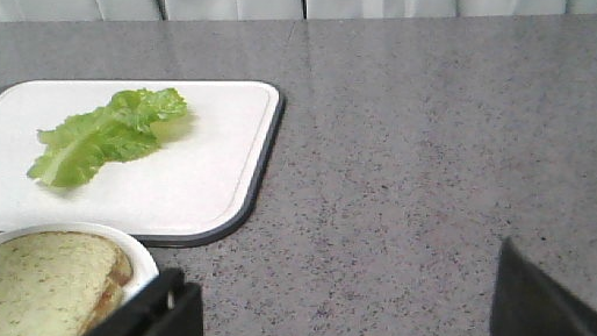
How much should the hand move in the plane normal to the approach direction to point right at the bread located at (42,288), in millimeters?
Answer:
186 millimeters to the left; 138 millimeters down.
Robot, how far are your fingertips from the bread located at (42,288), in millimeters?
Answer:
About 311 millimeters.
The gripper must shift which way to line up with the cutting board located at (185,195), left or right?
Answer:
Left.
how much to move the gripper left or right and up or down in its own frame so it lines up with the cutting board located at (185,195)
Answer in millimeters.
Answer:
124 millimeters to the left; 127 millimeters down.
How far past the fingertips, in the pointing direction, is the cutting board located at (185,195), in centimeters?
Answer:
About 32.0 centimeters.
